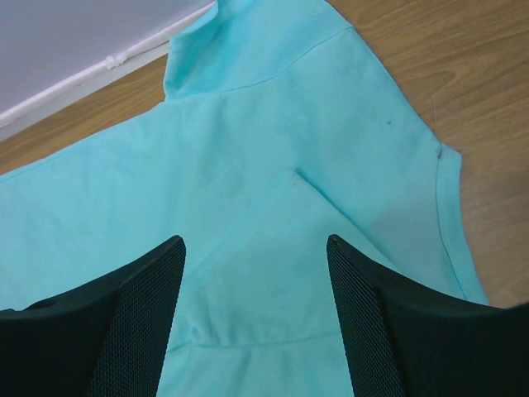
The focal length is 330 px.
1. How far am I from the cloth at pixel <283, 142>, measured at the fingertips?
~0.154 meters.
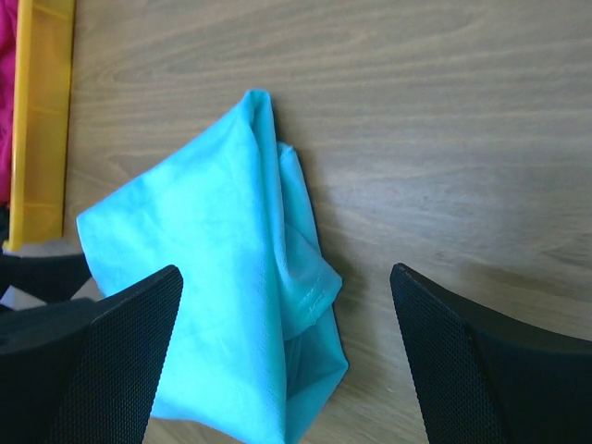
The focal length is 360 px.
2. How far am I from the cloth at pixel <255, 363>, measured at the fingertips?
~0.067 meters.
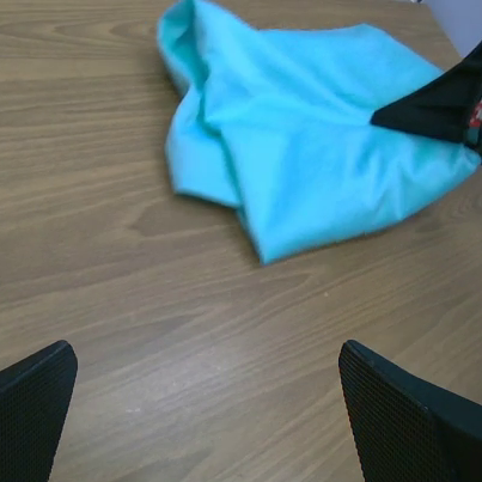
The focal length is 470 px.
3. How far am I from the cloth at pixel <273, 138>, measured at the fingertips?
~0.264 meters.
